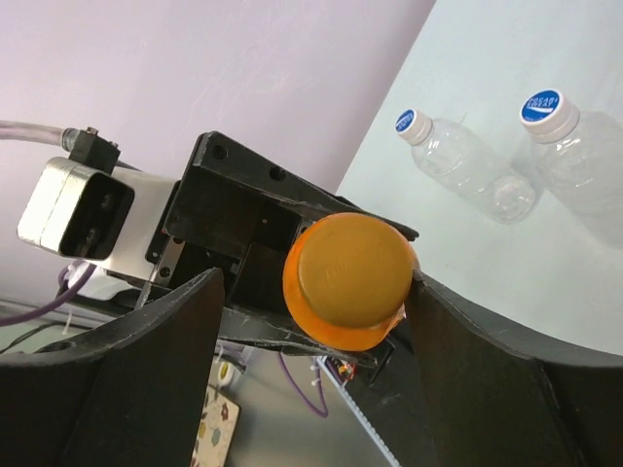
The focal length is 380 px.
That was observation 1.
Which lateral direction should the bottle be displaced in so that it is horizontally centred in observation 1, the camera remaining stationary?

left

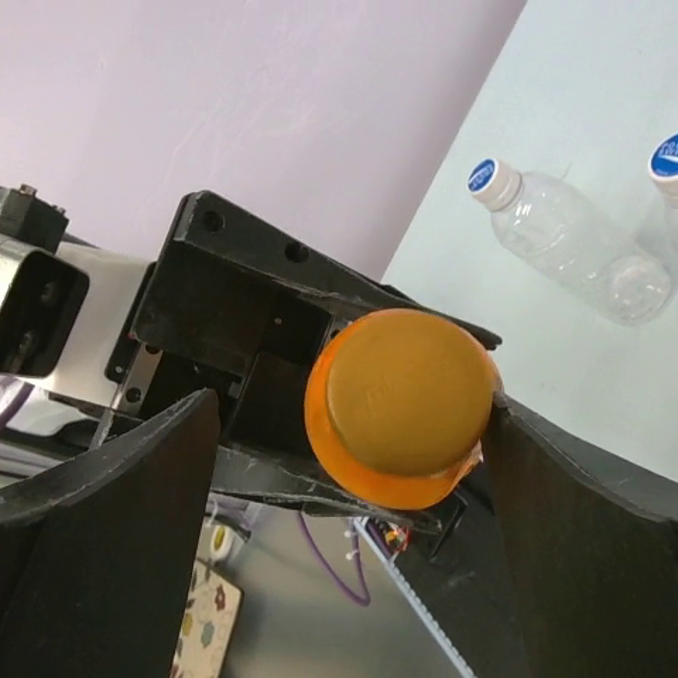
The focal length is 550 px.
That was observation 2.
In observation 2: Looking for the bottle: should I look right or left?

right

